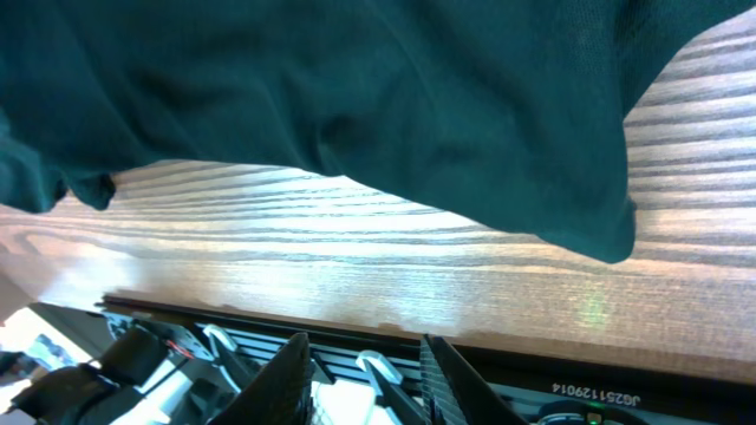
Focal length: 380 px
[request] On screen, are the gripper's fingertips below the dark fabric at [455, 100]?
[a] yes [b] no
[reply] a
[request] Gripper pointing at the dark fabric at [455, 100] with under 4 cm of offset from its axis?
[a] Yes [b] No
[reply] b
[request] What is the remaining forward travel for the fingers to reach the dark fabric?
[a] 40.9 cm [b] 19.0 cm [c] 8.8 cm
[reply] c
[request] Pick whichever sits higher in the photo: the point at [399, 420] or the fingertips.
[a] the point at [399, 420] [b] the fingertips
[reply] b
